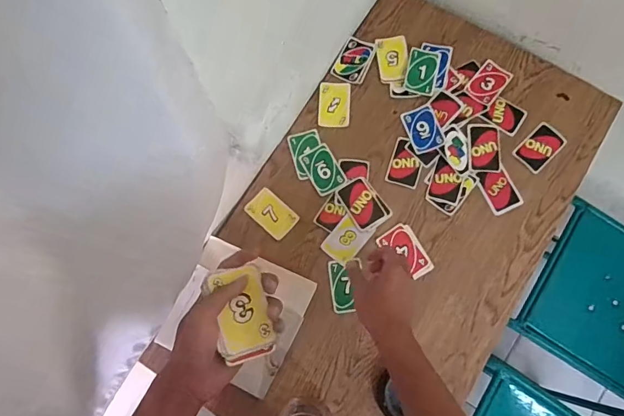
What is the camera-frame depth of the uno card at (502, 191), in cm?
72.1
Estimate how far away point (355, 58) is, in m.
0.779
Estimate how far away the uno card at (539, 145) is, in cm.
73.5
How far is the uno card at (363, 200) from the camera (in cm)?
72.4
